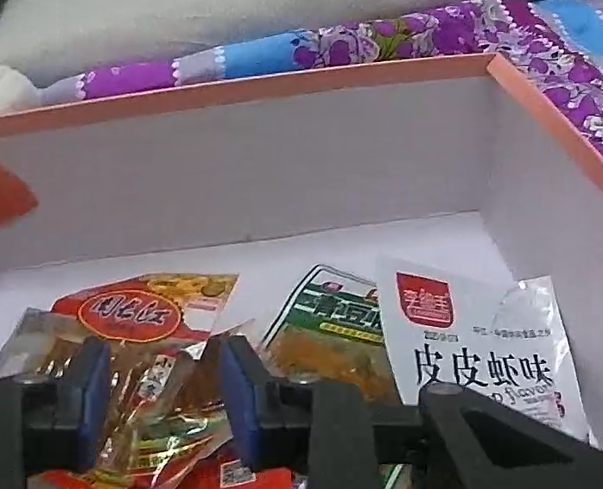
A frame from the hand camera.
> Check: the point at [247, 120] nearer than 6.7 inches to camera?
No
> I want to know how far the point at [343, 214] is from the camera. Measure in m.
0.413 meters, roughly.
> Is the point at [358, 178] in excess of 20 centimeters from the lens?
Yes
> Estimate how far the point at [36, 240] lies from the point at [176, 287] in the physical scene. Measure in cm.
Roughly 12.8 centimeters in a straight line.
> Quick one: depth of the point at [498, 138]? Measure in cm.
37.2 centimeters from the camera.
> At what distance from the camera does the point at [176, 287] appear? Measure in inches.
Approximately 12.5 inches.
